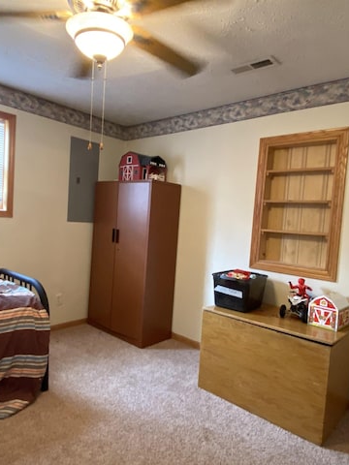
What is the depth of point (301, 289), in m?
2.432
